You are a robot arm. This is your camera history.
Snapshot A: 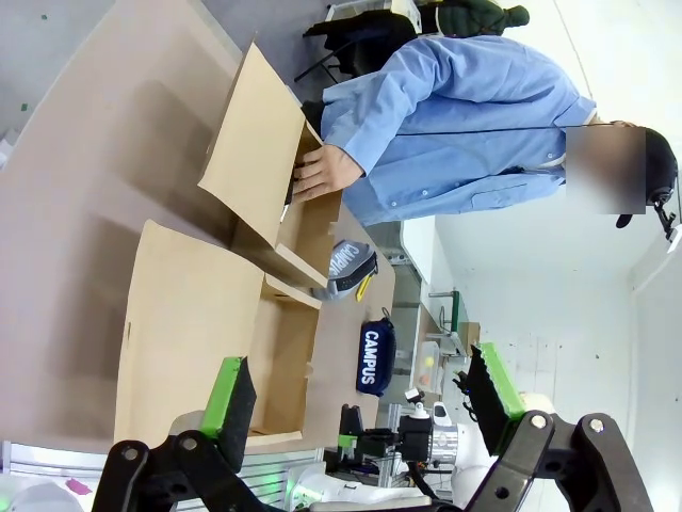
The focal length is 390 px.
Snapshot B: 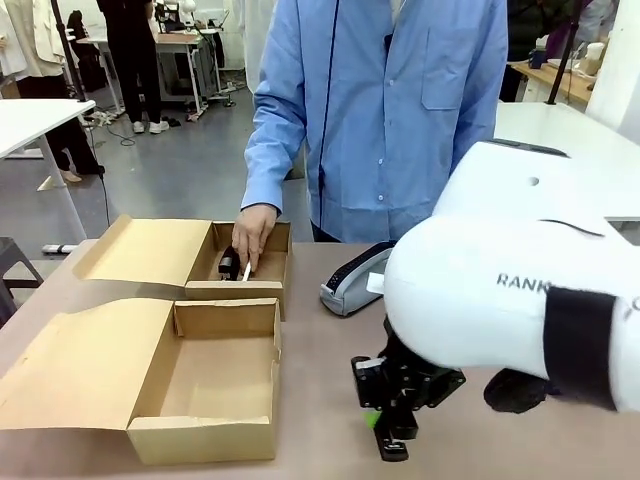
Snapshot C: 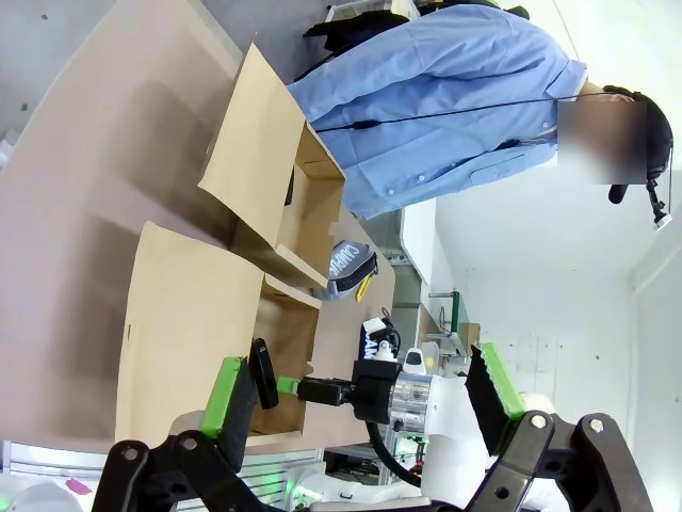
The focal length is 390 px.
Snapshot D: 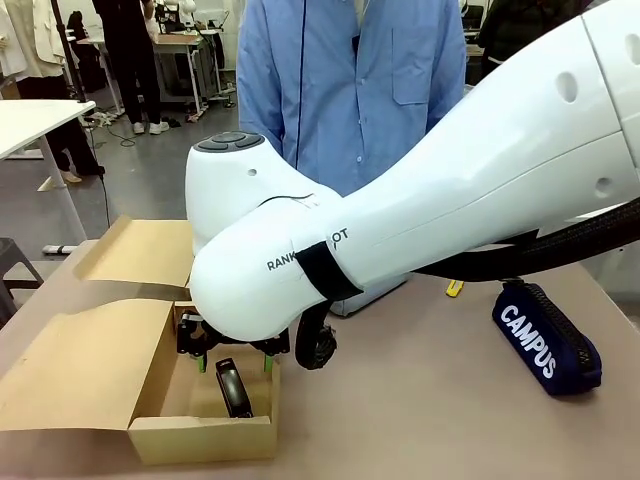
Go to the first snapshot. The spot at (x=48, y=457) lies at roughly 0.39 m from the camera.
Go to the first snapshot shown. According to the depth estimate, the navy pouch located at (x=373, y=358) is 1.08 m from the camera.
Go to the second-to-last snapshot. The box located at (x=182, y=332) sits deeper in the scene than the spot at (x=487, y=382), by 0.28 m.
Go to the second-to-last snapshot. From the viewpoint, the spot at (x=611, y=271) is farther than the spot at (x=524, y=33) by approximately 2.44 m.
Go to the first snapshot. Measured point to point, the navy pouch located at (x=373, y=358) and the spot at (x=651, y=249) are 3.20 m apart.
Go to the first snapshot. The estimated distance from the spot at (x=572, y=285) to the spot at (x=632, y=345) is 0.84 m.
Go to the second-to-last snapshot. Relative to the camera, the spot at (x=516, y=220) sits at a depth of 2.96 m.
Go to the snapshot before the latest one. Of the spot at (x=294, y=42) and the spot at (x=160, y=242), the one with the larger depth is the spot at (x=294, y=42).
